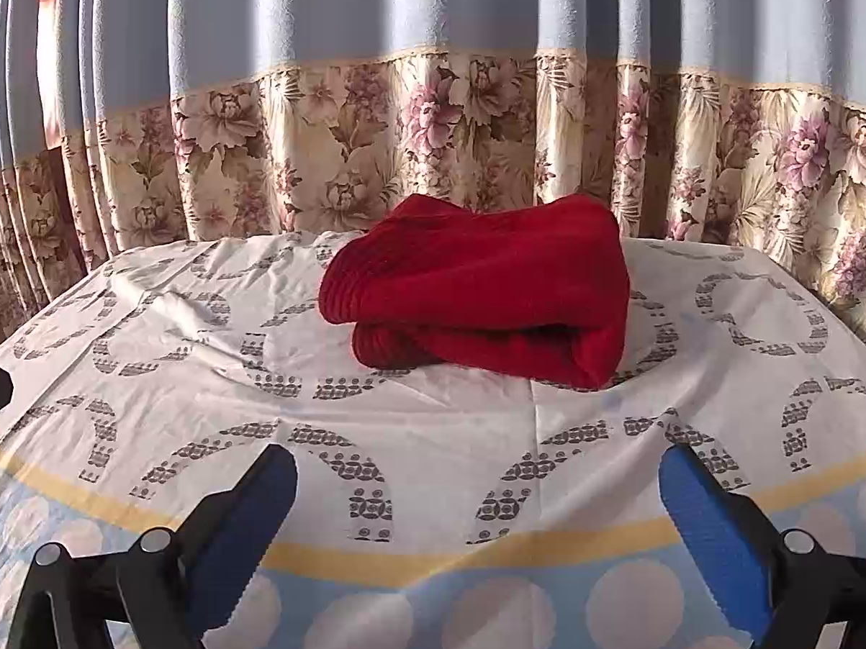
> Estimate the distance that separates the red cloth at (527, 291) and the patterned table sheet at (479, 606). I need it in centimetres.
Around 18.8 centimetres.
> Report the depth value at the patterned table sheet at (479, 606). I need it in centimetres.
Around 16.3 centimetres.
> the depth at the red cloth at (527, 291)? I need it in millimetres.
Around 282 millimetres.
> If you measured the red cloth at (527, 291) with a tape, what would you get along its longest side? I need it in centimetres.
Around 21.2 centimetres.
